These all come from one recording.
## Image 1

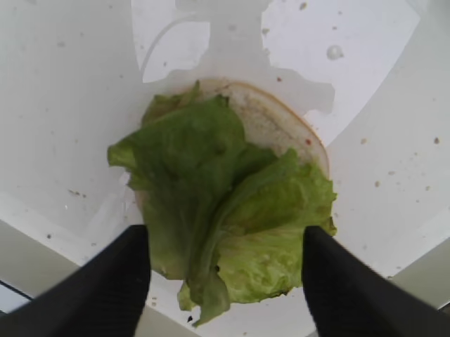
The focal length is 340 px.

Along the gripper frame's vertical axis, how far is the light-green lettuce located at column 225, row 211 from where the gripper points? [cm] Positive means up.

0.8

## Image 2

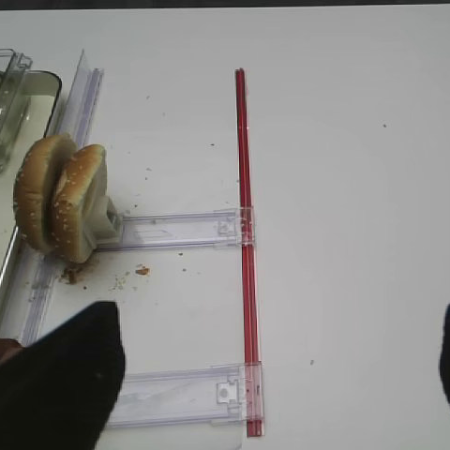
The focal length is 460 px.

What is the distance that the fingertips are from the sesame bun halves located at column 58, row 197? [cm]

25.7

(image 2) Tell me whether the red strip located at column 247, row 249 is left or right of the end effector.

left

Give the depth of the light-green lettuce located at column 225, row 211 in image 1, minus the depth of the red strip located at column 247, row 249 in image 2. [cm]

-26.4

